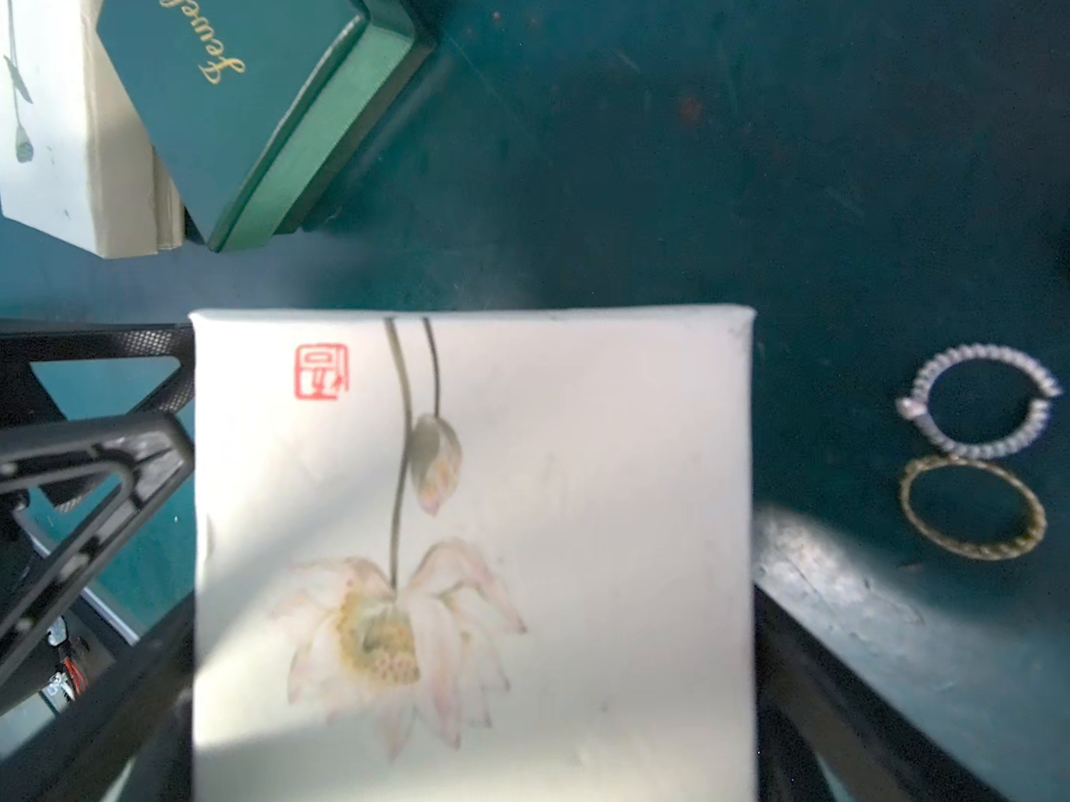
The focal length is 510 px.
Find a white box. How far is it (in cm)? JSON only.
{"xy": [473, 606], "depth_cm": 7.0}
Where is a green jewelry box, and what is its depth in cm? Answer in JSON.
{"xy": [265, 40], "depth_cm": 12.9}
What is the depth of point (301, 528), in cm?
7.1
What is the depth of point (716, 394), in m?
0.07
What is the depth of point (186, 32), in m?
0.14
